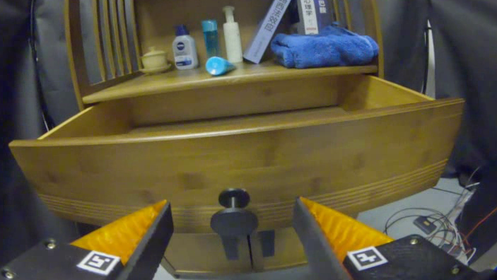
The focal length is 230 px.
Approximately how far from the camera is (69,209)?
0.570ft

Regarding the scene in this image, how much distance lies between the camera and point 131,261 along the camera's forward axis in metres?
0.078

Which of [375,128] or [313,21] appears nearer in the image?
[375,128]

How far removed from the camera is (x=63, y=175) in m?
0.156

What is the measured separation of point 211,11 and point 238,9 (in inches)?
3.18

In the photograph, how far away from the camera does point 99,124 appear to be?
0.318 meters

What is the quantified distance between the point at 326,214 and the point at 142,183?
13.1 centimetres

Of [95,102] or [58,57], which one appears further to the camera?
[58,57]

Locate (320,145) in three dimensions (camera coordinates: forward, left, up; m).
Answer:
(0.155, -0.049, -0.005)

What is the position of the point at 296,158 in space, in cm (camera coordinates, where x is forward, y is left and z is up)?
(15.7, -3.3, -1.5)

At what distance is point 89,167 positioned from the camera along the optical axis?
15.3 centimetres

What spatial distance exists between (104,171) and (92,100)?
24.1cm

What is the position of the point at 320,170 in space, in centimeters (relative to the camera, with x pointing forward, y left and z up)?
(16.4, -5.3, -2.6)

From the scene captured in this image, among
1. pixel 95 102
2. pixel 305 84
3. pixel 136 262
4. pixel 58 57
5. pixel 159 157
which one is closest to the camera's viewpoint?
pixel 136 262

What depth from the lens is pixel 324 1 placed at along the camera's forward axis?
0.418 meters

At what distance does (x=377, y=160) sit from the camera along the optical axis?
6.56 inches

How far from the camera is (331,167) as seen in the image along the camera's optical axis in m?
0.164

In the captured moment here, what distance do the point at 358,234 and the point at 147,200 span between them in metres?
0.151

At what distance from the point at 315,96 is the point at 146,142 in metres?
0.372

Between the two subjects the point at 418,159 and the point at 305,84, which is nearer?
the point at 418,159

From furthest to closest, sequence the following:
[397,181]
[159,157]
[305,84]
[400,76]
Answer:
[400,76], [305,84], [397,181], [159,157]

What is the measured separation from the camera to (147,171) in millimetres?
155

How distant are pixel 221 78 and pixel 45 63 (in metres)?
0.679
